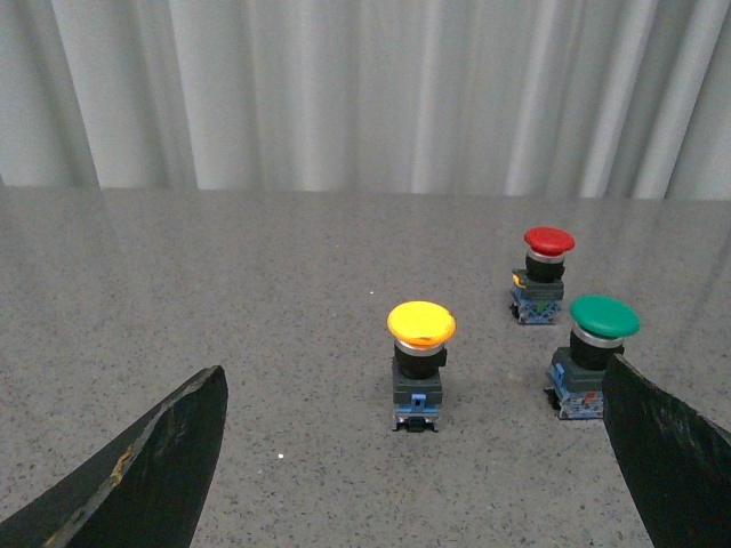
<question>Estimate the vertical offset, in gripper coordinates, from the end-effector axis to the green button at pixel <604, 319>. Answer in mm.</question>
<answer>84 millimeters down.</answer>
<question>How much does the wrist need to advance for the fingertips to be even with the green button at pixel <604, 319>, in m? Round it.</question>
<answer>0.14 meters.</answer>
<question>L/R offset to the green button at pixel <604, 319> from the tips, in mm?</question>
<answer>133 millimeters to the right.</answer>
